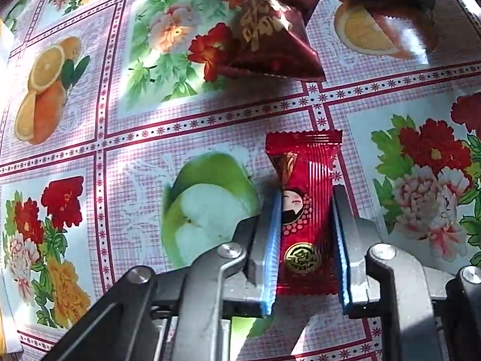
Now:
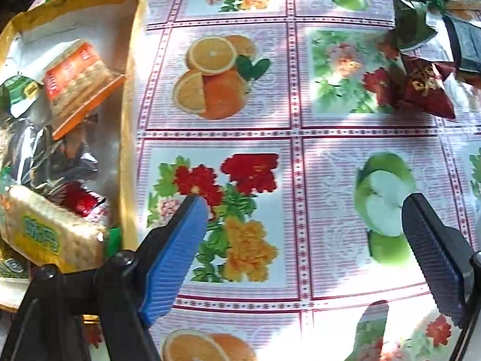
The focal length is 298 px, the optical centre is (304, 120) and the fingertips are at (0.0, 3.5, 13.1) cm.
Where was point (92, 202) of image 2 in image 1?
out of view
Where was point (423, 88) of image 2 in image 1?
[252, 38]
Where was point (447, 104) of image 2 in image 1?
[304, 55]
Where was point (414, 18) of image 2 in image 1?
out of view
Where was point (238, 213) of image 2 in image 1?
[55, 252]
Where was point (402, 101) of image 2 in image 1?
[229, 65]
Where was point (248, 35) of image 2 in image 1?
[78, 33]
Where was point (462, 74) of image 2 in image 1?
[360, 0]
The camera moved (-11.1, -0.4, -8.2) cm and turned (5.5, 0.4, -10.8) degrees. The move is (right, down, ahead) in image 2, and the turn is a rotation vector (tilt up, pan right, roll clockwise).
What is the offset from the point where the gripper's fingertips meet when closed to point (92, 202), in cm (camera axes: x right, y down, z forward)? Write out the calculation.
Same point in image 1: out of view, so can't triangulate
Depth ≈ 15.5 cm
Right of the camera ≈ -14.0 cm
Down from the camera ≈ 5.4 cm
Offset = (right, down, depth) - fingertips = (-14.0, 5.4, 15.5) - (0.0, 3.5, 13.1) = (-14.0, 1.9, 2.4) cm
Between the fingers? no
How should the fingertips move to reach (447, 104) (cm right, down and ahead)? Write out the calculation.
Same point in image 1: (304, 55)
Lens distortion: too large to triangulate
Depth ≈ 21.6 cm
Right of the camera ≈ 11.4 cm
Down from the camera ≈ -1.3 cm
Offset = (right, down, depth) - fingertips = (11.4, -1.3, 21.6) - (0.0, 3.5, 13.1) = (11.4, -4.8, 8.5) cm
Between the fingers? no
